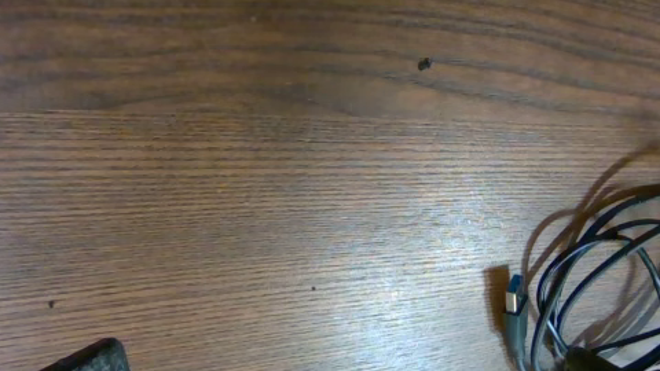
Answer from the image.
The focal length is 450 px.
The surface at (391, 95) is less than 97 millimeters from camera, true?
a: No b: Yes
Answer: a
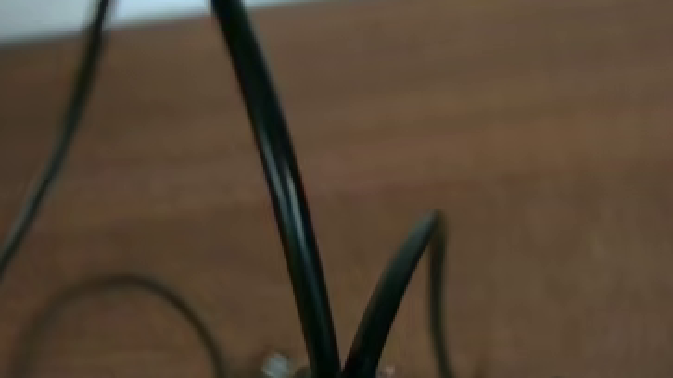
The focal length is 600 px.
The surface at (395, 347) is less than 220 millimeters from camera, true?
a: Yes b: No
Answer: b
